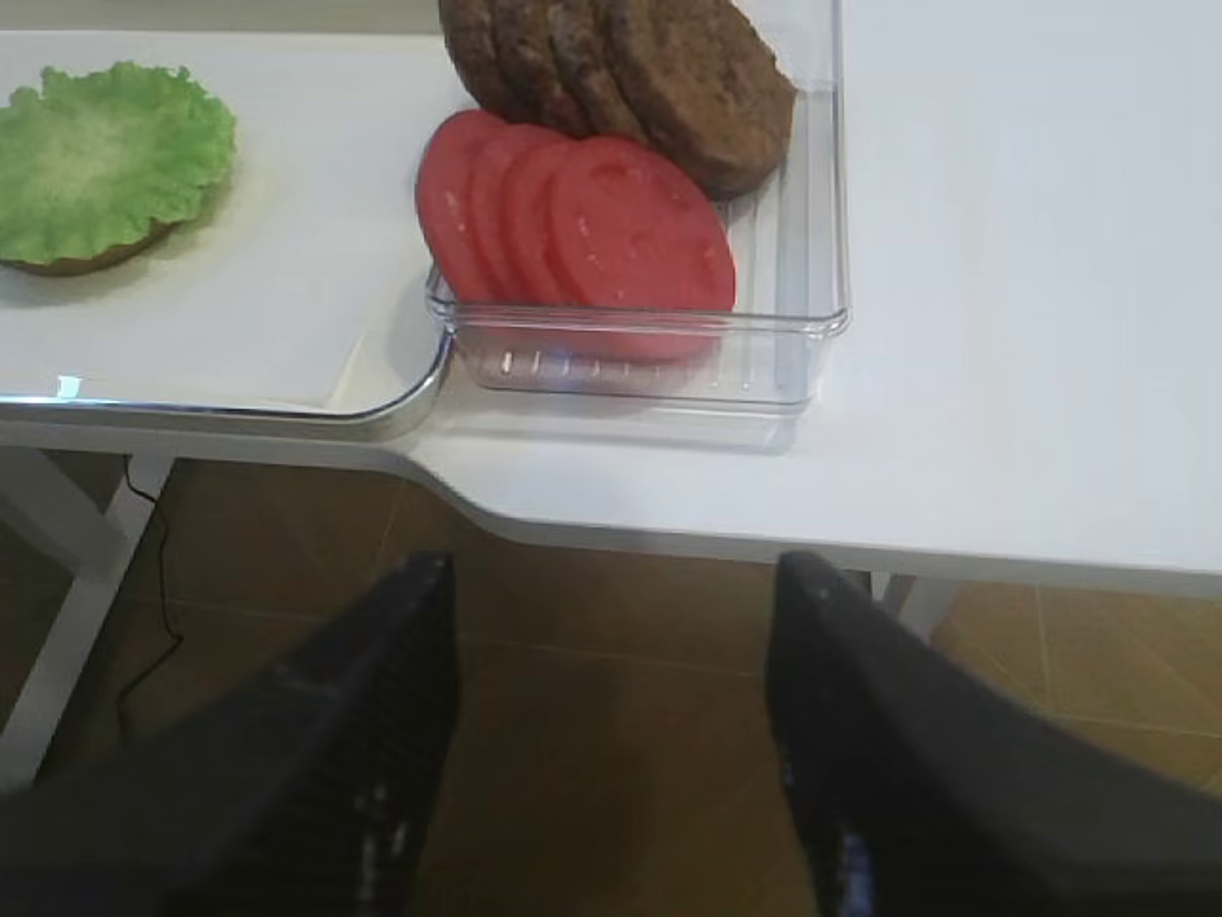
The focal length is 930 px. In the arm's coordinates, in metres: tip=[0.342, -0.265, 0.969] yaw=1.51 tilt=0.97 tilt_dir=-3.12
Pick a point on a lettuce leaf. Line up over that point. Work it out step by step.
Lettuce leaf: at (117, 151)
Spot straight below the gripper: (678, 841)
Offset right in the image: about -0.221 m
Offset up in the image: about 0.264 m
Image right, in the arm's axes = (cos(yaw), sin(yaw)) = (cos(1.51), sin(1.51)) = (0.061, 0.998)
Image up, in the arm's axes = (-sin(yaw), cos(yaw)) = (-0.998, 0.061)
Move = offset right * image right + offset up * image up = -0.221 * (0.061, 0.998) + 0.264 * (-0.998, 0.061) = (-0.277, -0.204) m
New position = tip + move = (0.342, -0.265) + (-0.277, -0.204) = (0.065, -0.469) m
Distance to move = sqrt((-0.277)^2 + (-0.204)^2) = 0.344 m
Lined up before moving (within 0.02 m)? 0.344 >= 0.02, so no
